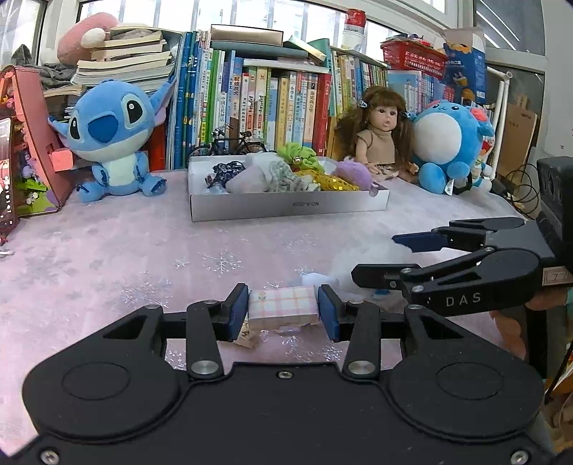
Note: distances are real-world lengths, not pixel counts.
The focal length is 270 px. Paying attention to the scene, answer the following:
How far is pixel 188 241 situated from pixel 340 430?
0.863 ft

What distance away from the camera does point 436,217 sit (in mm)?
416

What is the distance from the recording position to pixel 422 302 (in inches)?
5.23

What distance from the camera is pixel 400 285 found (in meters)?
0.161

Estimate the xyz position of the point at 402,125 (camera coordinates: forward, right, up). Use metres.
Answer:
(0.562, 0.280, 0.237)

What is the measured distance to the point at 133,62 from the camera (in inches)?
14.16

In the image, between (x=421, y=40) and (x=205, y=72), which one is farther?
(x=421, y=40)

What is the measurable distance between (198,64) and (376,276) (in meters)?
0.488

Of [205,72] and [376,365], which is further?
[205,72]

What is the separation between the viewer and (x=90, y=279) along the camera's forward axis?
197mm

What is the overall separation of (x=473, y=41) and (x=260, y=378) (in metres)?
1.089

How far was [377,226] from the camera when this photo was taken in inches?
14.03

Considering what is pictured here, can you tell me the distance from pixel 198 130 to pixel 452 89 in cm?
81.9

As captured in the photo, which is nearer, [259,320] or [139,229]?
[259,320]

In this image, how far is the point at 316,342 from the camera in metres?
0.178

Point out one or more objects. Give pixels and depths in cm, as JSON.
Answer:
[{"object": "round blue plush", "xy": [447, 143], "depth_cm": 50.6}, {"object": "white shallow box", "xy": [287, 207], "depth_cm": 35.0}, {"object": "doll", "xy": [379, 136], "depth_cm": 56.2}, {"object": "small pink plaid packet", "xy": [283, 305], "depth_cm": 13.9}, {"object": "model bicycle", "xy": [232, 143], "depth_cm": 55.6}]

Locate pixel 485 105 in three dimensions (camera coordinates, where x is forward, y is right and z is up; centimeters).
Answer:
(70.7, 74.4, 44.5)

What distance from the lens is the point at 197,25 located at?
0.620m
